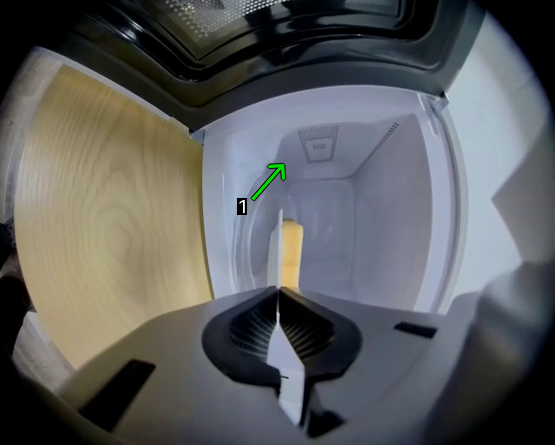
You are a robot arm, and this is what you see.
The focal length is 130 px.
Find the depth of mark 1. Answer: 242 millimeters.
